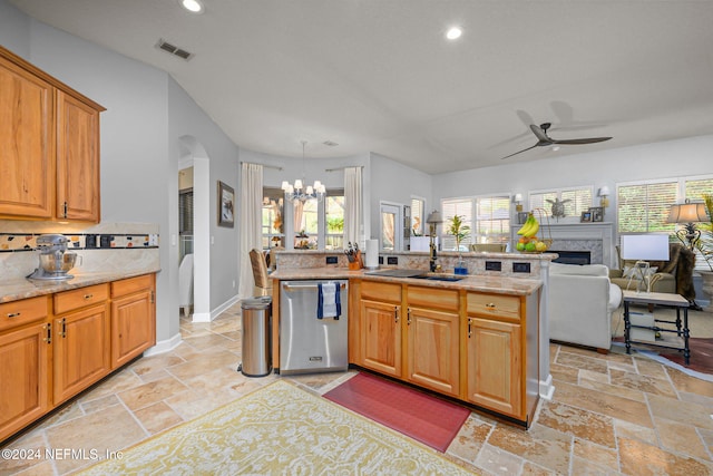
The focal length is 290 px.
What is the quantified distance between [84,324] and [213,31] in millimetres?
2593

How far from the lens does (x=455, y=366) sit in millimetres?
2139

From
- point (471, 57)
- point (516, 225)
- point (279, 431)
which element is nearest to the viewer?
point (279, 431)

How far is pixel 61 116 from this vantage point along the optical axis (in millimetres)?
2301

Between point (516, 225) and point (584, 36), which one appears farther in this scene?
point (516, 225)

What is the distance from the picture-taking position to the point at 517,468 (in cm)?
158

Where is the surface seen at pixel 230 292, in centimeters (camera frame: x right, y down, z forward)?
(-230, 99, 533)

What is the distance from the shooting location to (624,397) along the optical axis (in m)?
2.26

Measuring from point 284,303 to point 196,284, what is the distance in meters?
2.48

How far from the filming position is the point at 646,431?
186 centimetres

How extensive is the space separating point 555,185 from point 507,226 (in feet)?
4.47

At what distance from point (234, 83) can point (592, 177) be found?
7182mm

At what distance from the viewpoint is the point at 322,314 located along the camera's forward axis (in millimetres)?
2562

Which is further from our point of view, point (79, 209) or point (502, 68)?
point (502, 68)

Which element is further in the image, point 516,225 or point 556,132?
point 516,225

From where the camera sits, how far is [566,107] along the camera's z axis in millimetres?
4035

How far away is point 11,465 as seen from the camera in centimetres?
160

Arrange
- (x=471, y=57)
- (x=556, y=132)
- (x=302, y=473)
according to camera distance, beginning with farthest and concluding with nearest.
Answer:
1. (x=556, y=132)
2. (x=471, y=57)
3. (x=302, y=473)

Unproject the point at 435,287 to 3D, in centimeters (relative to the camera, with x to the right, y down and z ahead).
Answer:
(59, 37, 221)

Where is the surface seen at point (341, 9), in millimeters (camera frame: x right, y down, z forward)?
(-117, -1775, 2277)

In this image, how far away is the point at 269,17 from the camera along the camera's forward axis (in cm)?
237

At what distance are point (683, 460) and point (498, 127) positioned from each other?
14.5 feet

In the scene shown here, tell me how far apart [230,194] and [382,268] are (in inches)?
138
